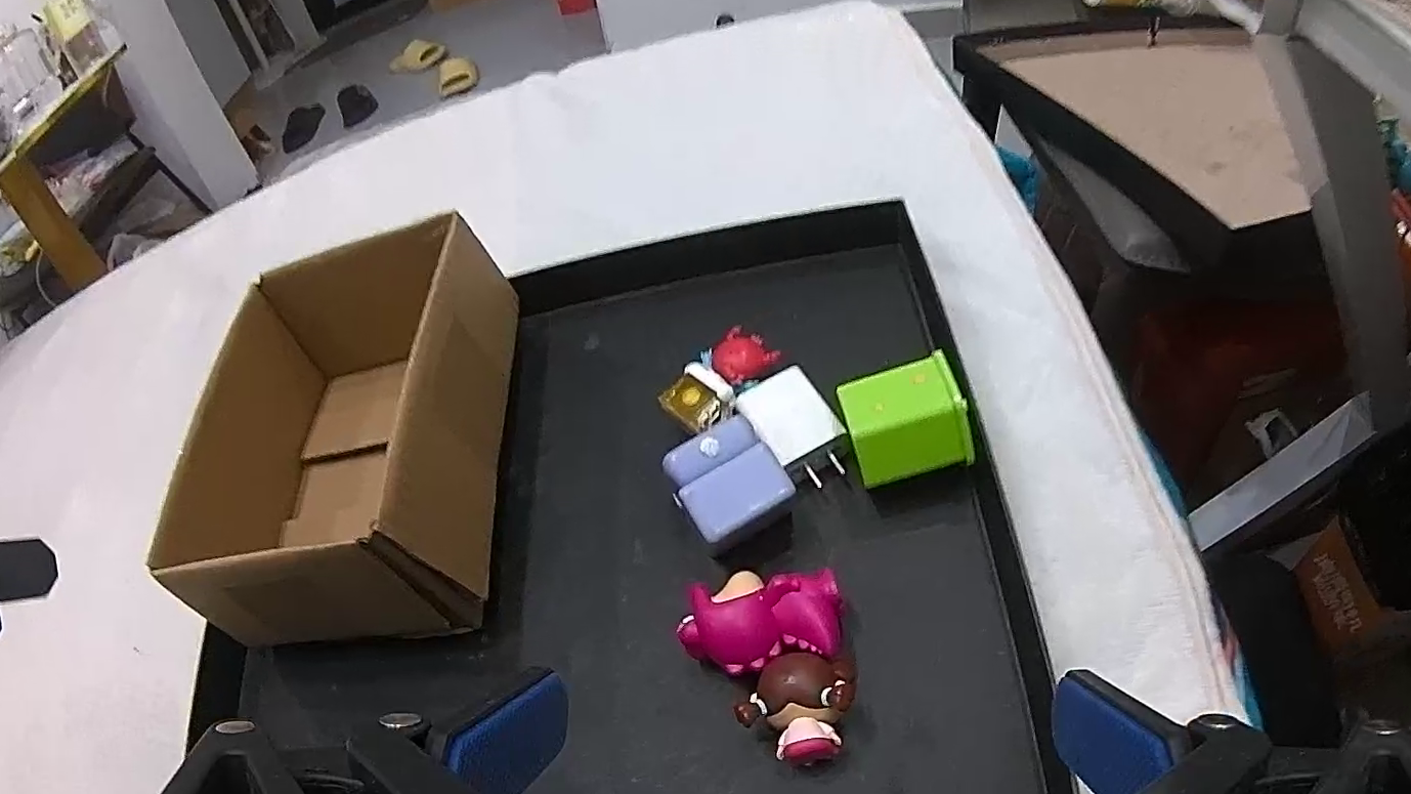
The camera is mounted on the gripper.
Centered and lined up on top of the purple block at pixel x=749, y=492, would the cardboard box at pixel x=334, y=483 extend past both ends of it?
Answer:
Yes.
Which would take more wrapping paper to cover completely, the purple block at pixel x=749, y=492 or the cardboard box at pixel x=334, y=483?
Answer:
The cardboard box.
